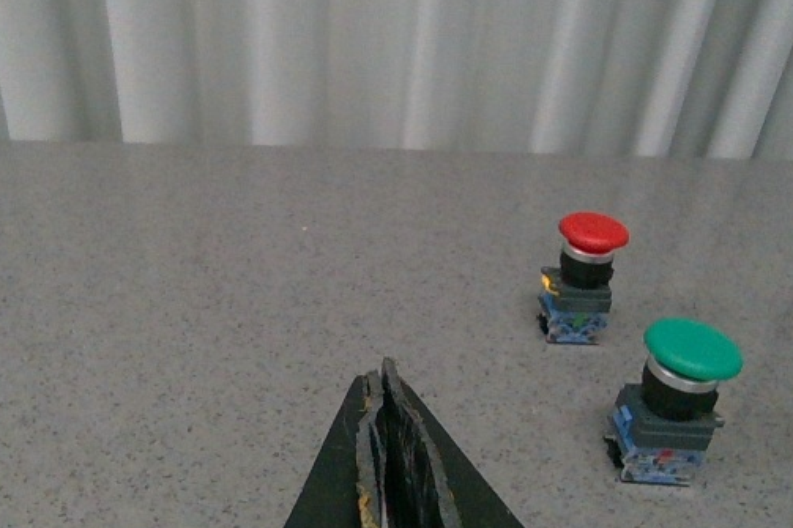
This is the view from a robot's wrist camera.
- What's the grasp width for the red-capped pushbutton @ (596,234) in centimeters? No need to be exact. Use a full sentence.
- The span of the red-capped pushbutton @ (596,234) from edge to edge is 4 cm.
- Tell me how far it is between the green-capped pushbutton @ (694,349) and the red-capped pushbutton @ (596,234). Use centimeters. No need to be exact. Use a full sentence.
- The distance of the green-capped pushbutton @ (694,349) from the red-capped pushbutton @ (596,234) is about 10 cm.
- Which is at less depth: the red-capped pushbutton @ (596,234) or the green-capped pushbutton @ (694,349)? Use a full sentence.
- In this photo, of the red-capped pushbutton @ (596,234) and the green-capped pushbutton @ (694,349), the one closer to the camera is the green-capped pushbutton.
